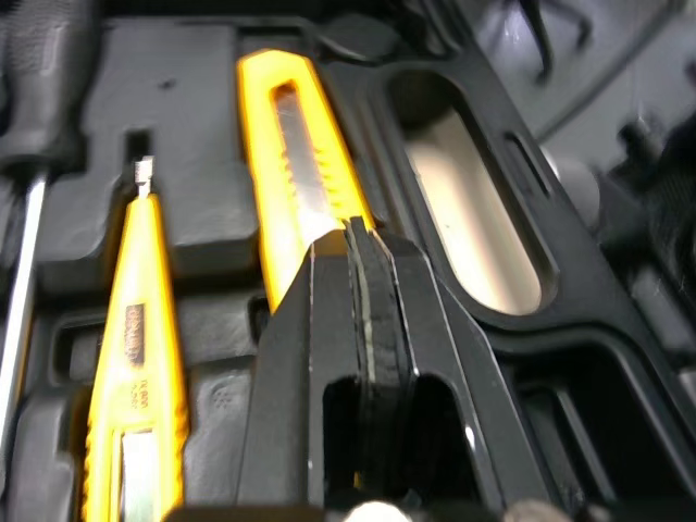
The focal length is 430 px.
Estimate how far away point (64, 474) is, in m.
0.074
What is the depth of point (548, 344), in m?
0.099
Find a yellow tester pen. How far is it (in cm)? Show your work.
Pixel: (308, 190)
Edge pixels: (254, 183), (354, 169)
Size in the image = sqrt((354 - 254)**2 + (183 - 169)**2) = 101 px
True size ~ 2.7 cm
Depth = focal length * true size / size in the image = 430 * 2.7 / 101 = 11.5 cm
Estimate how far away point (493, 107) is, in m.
0.145
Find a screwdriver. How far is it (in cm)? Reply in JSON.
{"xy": [51, 44], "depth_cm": 13.8}
